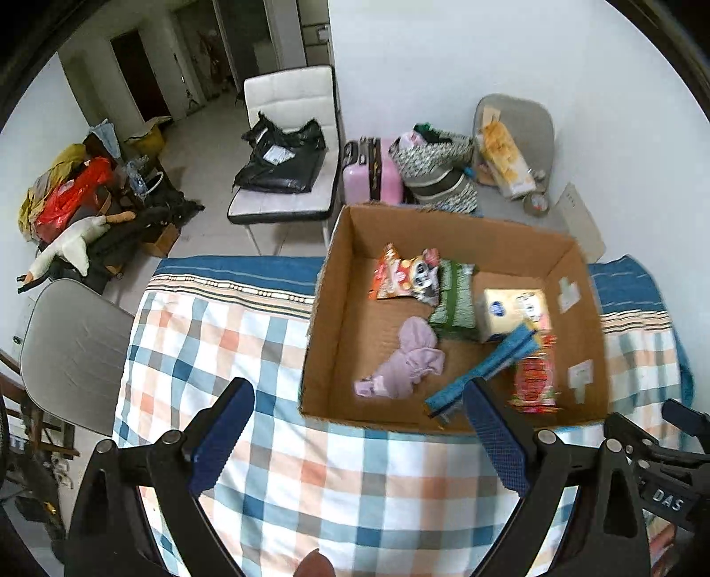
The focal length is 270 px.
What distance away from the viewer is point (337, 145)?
1.049 meters

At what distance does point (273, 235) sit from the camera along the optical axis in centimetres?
144.6

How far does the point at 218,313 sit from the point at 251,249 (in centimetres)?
113.6

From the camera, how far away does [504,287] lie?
0.377m

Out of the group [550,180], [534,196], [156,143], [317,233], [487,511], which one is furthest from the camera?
[156,143]

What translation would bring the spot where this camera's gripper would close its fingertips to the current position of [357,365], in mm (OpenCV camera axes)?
(0, 45, 206)

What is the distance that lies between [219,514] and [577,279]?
1.866 ft

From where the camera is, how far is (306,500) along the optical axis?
259mm

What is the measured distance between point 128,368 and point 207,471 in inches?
18.14

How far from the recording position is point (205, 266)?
1.425 feet

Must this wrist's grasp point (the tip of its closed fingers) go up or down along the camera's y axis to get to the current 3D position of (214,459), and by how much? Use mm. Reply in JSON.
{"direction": "down", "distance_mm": 17}

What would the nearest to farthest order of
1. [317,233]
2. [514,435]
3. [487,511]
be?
[514,435]
[487,511]
[317,233]

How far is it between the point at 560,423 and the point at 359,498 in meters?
0.280

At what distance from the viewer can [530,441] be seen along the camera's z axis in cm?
6.4

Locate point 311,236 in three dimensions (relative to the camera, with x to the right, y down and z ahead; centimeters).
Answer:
(-24.6, -35.1, 142.4)

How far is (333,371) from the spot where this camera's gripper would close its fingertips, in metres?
0.211

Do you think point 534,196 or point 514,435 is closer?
point 514,435

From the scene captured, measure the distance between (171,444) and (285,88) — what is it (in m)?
1.216

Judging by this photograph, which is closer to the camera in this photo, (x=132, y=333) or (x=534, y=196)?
(x=132, y=333)

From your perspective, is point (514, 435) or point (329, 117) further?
point (329, 117)

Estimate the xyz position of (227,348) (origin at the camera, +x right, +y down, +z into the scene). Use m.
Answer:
(-0.188, 0.067, 0.358)

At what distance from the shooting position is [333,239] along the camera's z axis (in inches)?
11.85

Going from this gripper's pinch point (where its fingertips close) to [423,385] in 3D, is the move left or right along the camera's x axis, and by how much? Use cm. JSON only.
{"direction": "right", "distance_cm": 8.2}

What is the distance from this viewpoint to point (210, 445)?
0.227 ft

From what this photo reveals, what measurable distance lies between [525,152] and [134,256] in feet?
7.930

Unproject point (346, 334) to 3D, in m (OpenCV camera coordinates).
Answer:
(-0.014, 0.044, 0.356)

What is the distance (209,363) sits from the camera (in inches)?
13.70
